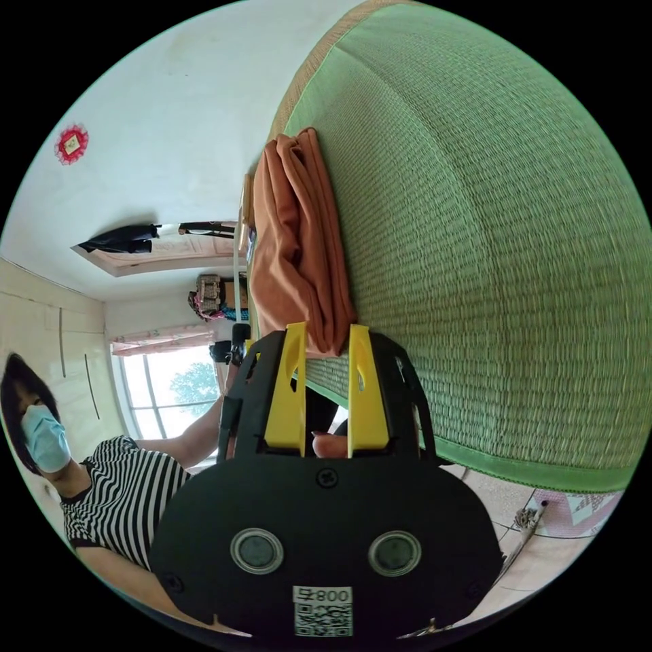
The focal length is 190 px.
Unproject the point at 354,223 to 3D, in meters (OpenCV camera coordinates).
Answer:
(0.030, -0.123, 0.197)

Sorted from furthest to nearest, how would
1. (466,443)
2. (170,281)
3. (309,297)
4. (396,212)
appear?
(170,281), (309,297), (396,212), (466,443)

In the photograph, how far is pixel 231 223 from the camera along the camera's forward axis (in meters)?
1.31

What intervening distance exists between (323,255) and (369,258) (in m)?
0.05

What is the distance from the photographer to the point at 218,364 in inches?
121.98

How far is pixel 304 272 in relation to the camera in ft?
0.69

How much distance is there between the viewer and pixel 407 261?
0.14 m

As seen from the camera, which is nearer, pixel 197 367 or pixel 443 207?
pixel 443 207

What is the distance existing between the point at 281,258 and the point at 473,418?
0.24 metres

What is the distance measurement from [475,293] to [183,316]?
369.3 centimetres

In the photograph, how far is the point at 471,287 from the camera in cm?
9.5

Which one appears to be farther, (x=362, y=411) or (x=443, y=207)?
(x=443, y=207)

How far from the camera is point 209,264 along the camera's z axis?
2070 millimetres

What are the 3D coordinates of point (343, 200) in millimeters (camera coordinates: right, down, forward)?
(20, -166, 209)

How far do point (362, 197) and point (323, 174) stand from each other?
9.9 cm

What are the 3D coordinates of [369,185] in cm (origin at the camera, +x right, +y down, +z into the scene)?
(4.4, -15.6, 16.6)

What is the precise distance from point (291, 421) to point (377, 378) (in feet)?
0.14

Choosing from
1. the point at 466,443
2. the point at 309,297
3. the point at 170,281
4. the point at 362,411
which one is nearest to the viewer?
the point at 362,411

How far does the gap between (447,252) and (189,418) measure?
436.1 cm

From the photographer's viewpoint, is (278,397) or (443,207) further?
(443,207)

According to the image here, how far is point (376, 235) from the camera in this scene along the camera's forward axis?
0.17 meters

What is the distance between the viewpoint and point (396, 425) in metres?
0.06

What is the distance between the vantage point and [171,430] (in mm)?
2720
